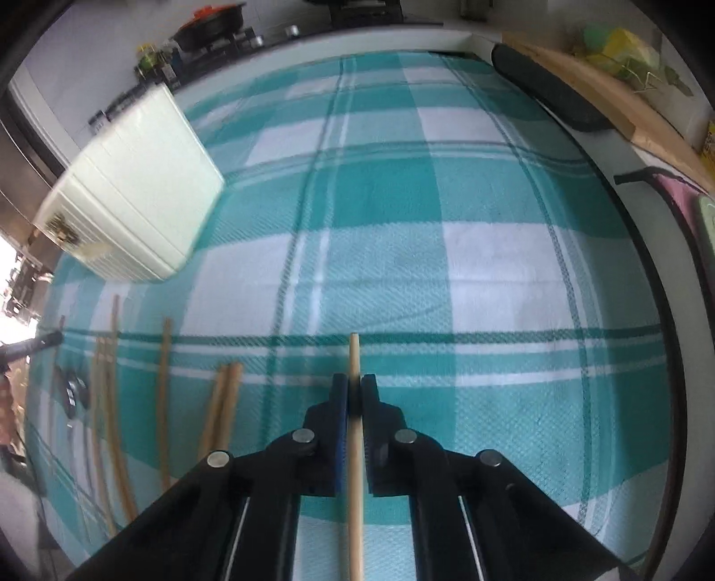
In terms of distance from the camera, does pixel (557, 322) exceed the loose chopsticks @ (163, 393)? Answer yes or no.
no

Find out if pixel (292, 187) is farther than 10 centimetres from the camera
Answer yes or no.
yes

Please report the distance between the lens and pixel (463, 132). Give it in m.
around 0.200 metres

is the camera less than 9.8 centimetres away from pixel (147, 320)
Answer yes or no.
no

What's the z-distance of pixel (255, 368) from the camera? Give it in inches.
around 5.7 inches

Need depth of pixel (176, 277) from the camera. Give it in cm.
around 18.8 centimetres

